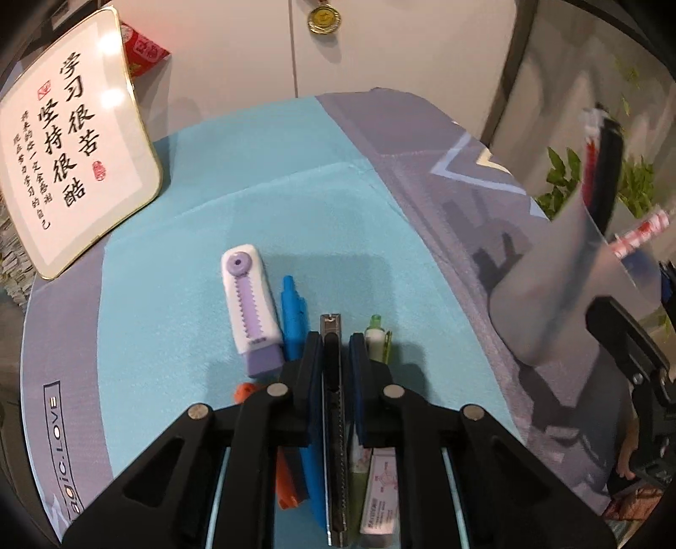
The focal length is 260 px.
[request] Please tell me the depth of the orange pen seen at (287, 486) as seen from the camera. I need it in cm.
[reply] 8.9cm.
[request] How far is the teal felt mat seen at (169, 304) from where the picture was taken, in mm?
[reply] 142mm.
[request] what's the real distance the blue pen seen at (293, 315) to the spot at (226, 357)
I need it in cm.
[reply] 4.5cm.
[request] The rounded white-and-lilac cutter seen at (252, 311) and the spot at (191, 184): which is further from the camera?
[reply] The spot at (191, 184).
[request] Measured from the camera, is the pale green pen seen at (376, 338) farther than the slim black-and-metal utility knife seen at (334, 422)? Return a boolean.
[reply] True
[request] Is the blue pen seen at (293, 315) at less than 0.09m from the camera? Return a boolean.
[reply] False
